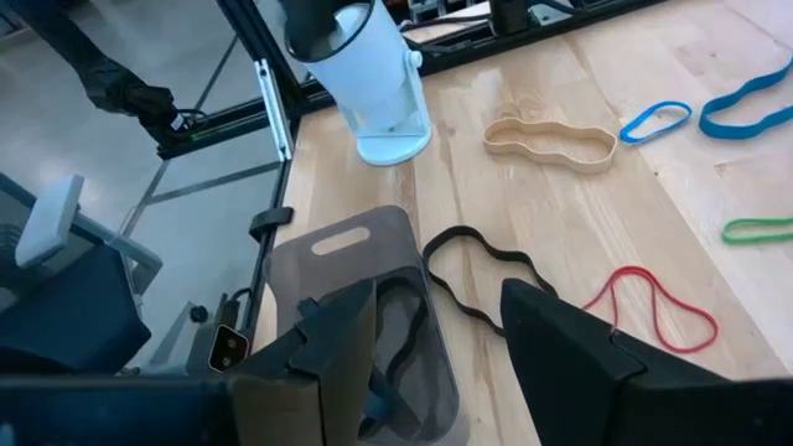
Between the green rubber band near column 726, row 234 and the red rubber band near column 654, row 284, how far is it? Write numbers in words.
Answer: three inches
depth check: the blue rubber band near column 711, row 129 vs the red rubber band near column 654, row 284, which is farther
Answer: the blue rubber band
